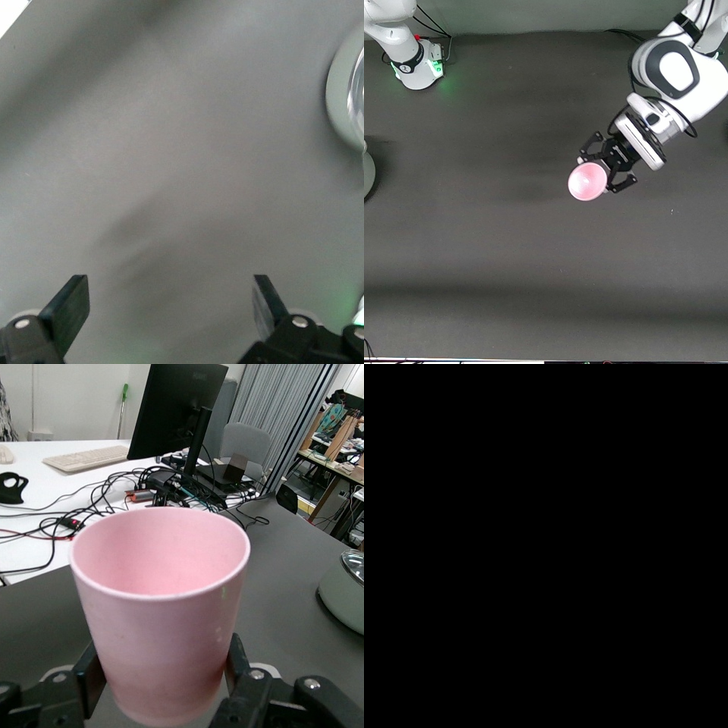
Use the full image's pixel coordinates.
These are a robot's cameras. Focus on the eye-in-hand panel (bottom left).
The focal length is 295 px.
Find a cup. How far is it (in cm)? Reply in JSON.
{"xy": [161, 599], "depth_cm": 8.8}
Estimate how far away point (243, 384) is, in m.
2.44
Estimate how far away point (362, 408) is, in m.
2.43
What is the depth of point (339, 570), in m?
0.80
